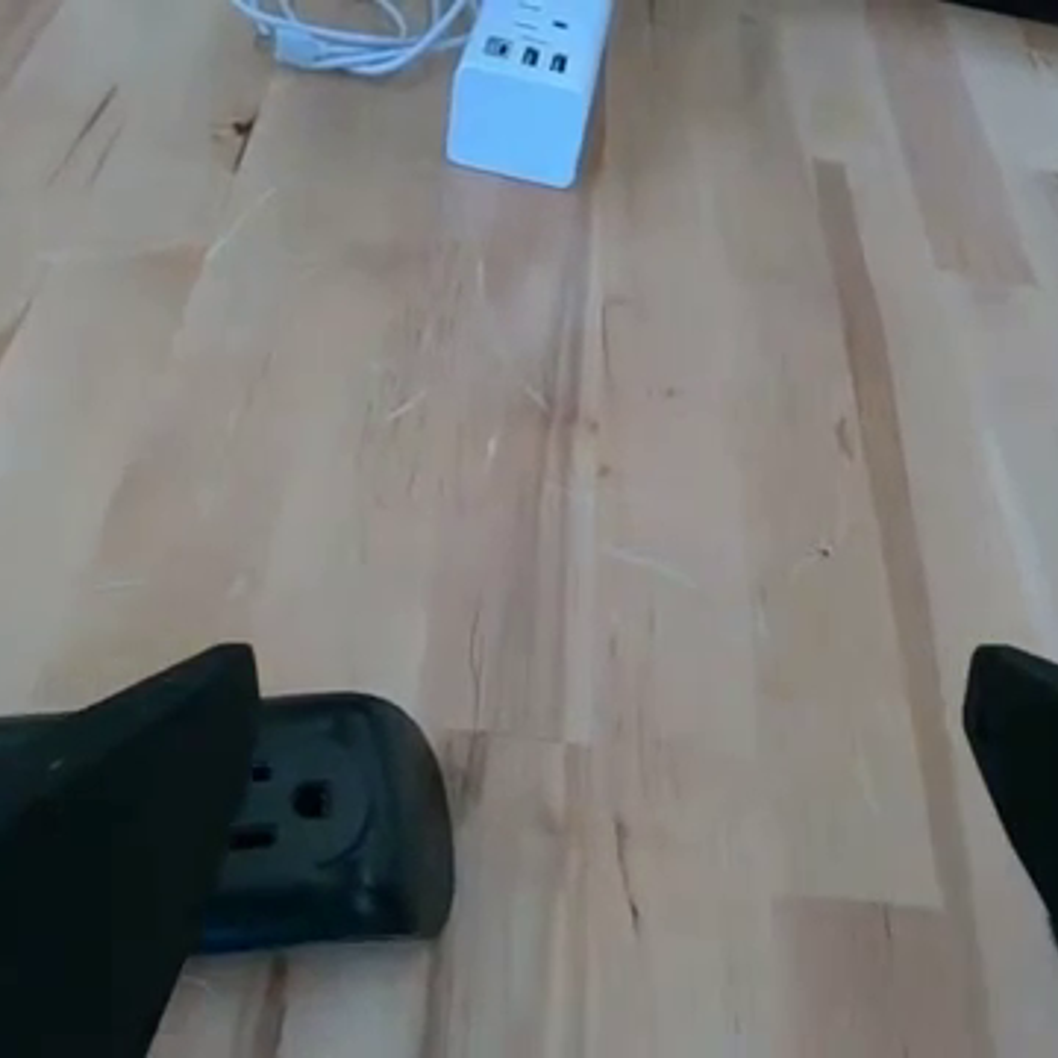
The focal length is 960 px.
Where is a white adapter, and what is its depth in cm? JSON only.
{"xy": [524, 83], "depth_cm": 32.5}
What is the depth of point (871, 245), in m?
0.366
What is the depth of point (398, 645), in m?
0.242
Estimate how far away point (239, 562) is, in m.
0.248
